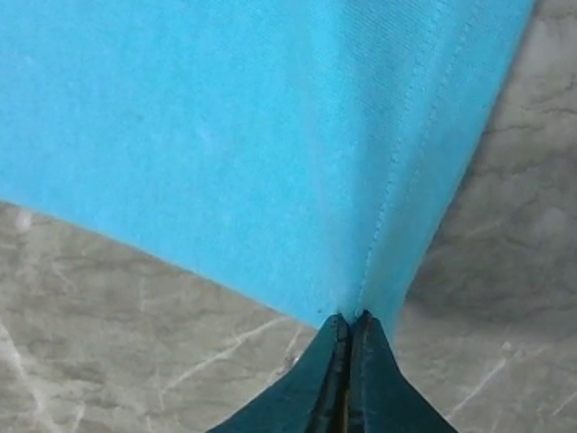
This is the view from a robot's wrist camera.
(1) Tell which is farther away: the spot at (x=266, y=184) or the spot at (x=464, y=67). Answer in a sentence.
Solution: Of the pair the spot at (x=266, y=184) and the spot at (x=464, y=67), the one farther out is the spot at (x=266, y=184).
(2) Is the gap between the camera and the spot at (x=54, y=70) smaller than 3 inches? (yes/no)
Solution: no
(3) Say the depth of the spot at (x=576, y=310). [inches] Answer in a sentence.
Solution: The distance from the camera to the spot at (x=576, y=310) is 6.1 inches.
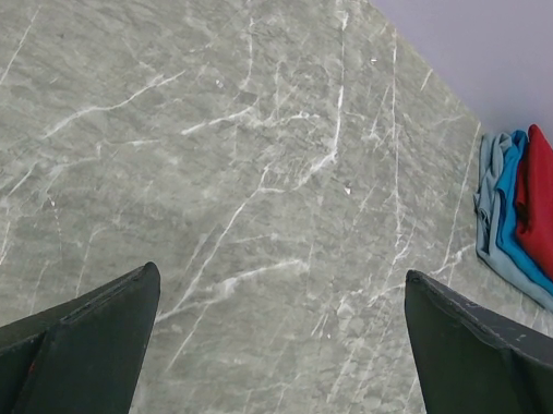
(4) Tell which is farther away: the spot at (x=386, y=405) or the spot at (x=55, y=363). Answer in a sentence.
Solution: Of the pair the spot at (x=386, y=405) and the spot at (x=55, y=363), the one farther out is the spot at (x=386, y=405).
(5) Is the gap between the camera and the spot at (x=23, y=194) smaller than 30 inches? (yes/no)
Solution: yes
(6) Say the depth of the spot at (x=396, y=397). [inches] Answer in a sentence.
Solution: The distance from the camera to the spot at (x=396, y=397) is 17.5 inches.
